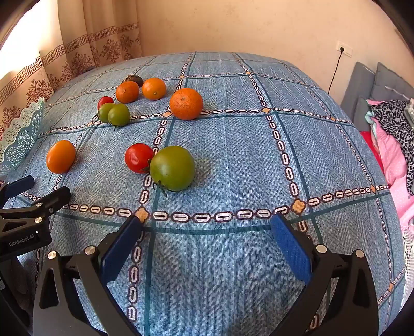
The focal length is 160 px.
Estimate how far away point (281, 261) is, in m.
0.089
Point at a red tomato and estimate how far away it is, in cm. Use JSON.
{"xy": [138, 157], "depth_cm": 12.4}
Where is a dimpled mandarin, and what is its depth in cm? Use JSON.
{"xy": [186, 103], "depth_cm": 16.0}
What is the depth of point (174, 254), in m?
0.097
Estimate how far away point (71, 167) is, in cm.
14.1
